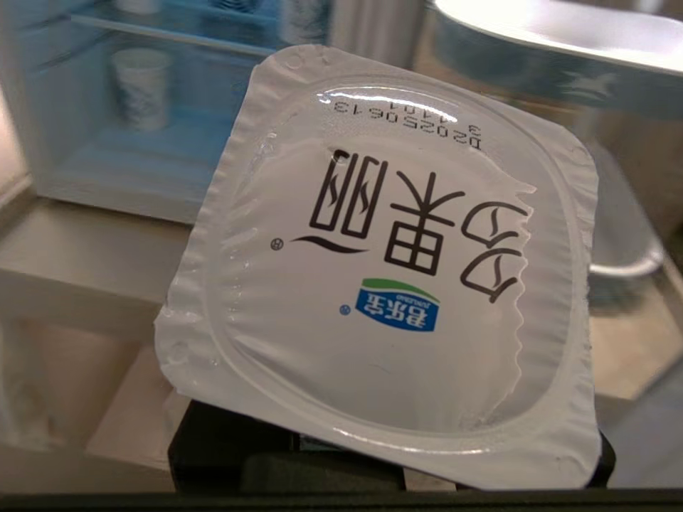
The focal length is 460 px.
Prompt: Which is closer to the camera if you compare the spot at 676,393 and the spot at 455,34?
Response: the spot at 676,393

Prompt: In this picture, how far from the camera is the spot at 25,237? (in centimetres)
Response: 51.7 cm

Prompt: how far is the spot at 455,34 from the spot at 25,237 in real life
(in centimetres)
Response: 54.6 cm

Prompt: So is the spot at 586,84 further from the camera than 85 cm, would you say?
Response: nope

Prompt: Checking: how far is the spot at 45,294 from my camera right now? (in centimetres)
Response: 50.5 cm

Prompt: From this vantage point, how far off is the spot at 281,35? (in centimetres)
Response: 53.3 cm

